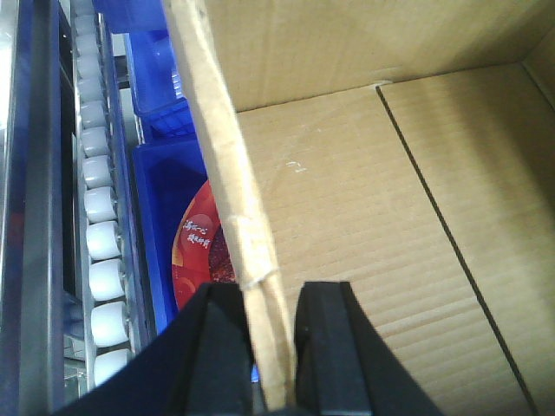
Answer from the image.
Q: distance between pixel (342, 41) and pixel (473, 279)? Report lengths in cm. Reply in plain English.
I get 18.6 centimetres.
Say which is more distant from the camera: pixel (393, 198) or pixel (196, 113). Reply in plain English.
My answer is pixel (393, 198).
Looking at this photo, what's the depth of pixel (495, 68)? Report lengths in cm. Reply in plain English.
That's 36.8 centimetres.
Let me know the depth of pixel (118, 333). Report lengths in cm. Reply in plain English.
Maybe 32.1 centimetres.
